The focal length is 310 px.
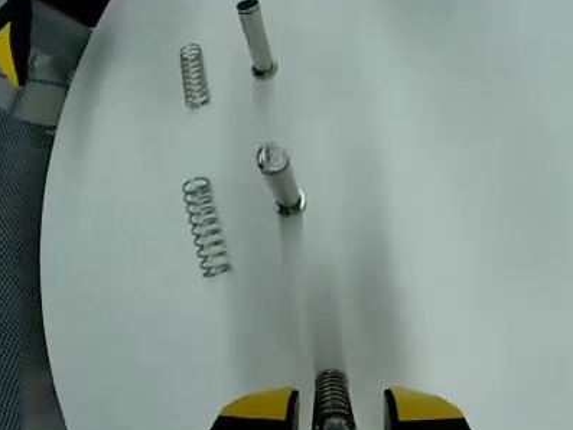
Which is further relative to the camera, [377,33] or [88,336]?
[377,33]

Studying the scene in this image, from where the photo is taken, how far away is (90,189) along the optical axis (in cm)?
18.3

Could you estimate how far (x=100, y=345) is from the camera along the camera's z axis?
6.10 inches

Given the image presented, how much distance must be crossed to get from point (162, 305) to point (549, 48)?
37.7cm

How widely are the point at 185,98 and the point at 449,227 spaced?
18.1 cm

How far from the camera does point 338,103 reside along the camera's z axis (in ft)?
0.570

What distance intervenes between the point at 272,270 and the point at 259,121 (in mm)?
87

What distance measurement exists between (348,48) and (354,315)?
17.0cm

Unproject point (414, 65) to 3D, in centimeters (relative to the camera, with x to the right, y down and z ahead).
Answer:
(8.1, -10.4, 17.7)

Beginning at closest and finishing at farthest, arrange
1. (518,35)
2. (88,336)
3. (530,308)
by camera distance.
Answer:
(530,308) < (88,336) < (518,35)

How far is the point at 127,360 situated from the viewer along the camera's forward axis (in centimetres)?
15.0

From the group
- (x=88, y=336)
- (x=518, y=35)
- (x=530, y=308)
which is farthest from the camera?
(x=518, y=35)

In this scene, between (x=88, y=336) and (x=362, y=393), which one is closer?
(x=362, y=393)

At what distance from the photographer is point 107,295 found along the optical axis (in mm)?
162

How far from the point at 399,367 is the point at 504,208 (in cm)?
11.0

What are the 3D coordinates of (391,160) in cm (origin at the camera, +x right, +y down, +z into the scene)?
(5.7, -3.1, 16.1)

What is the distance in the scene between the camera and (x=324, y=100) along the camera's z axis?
0.575 ft

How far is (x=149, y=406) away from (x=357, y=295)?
13.8 centimetres

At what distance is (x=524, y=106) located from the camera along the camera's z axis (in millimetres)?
162

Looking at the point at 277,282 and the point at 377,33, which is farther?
the point at 377,33

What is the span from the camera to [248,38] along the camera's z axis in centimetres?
15.5

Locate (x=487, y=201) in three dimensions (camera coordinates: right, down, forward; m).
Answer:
(0.113, -0.012, 0.149)

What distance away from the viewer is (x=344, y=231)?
154 millimetres
